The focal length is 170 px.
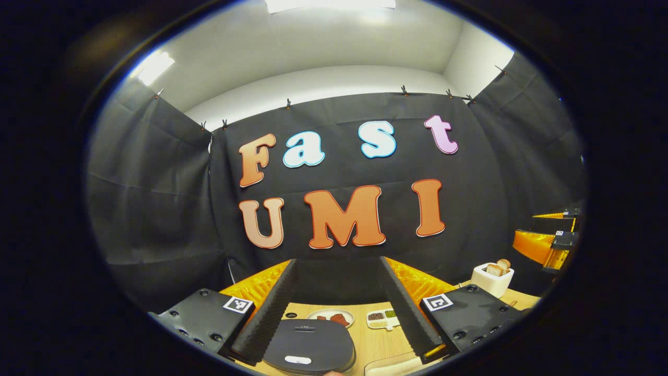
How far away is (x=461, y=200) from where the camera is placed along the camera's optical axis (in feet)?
2.18

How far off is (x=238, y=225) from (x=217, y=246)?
0.24 metres

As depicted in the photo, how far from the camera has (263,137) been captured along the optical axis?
99.5 centimetres

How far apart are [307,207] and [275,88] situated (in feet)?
4.88

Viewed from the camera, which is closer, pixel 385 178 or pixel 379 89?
pixel 385 178

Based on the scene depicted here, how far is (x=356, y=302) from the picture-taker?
690 millimetres

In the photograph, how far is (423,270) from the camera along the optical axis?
2.084 feet

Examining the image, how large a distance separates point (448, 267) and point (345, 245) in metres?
0.56

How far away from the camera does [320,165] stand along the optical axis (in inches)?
34.28

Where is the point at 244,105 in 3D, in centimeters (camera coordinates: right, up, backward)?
(-91.6, 99.7, -132.7)

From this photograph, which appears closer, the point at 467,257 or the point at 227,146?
the point at 467,257

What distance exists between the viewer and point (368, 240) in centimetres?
73.4

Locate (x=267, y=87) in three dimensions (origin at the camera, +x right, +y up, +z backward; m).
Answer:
(-0.705, 1.244, -1.361)

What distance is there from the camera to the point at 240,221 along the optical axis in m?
0.97

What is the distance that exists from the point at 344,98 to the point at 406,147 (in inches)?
22.36

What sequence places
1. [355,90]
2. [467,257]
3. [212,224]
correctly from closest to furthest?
[467,257], [212,224], [355,90]

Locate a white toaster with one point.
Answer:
(491, 278)

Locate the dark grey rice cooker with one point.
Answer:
(309, 345)

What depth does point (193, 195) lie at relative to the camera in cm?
77.4
